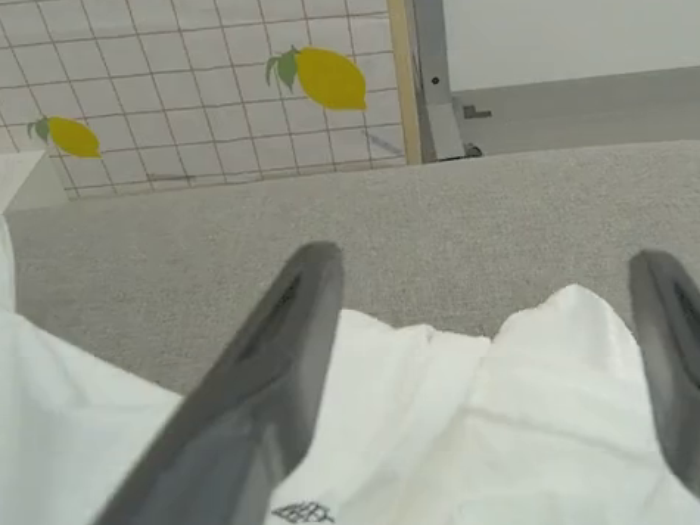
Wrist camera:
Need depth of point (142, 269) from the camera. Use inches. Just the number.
15.2
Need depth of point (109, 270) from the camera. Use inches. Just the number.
15.2
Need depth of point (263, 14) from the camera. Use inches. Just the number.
33.4
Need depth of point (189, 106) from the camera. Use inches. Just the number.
36.8
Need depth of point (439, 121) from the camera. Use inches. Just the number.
41.0
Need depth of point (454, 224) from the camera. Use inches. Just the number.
14.9
